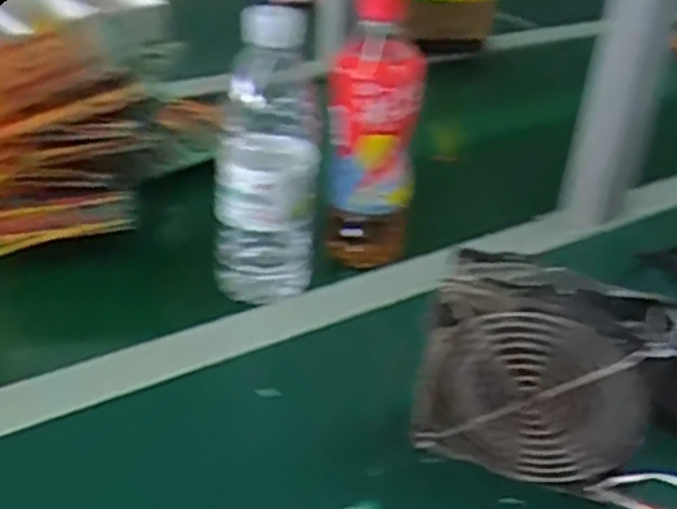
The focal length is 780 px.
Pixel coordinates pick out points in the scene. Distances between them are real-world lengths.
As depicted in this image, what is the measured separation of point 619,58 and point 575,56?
0.670 ft

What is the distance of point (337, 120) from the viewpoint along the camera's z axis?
587mm

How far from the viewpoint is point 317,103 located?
57.6cm

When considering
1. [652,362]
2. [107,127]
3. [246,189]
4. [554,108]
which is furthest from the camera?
[554,108]

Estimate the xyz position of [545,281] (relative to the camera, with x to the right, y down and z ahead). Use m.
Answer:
(0.108, 0.014, 0.410)

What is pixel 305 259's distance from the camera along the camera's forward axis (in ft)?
2.01

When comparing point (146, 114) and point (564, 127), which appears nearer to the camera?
point (146, 114)

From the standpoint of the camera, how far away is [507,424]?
437 millimetres

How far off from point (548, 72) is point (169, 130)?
0.47 metres

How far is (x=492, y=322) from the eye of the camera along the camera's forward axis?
1.326 ft

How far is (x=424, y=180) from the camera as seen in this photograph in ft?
4.80

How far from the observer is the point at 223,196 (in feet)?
1.84

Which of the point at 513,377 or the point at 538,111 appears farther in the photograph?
the point at 538,111

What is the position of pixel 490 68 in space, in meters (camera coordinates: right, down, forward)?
(0.212, -0.260, 1.090)

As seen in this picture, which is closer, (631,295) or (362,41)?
(631,295)

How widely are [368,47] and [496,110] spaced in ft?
2.02

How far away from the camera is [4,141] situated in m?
0.62

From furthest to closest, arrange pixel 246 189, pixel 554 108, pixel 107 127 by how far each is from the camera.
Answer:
pixel 554 108 > pixel 107 127 > pixel 246 189

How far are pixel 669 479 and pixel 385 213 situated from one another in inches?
11.46

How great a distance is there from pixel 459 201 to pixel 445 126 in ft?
0.62

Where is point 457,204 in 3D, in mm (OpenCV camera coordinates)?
(222, -93, 1457)

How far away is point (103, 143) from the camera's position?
2.056 ft

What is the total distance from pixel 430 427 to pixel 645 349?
0.432 ft
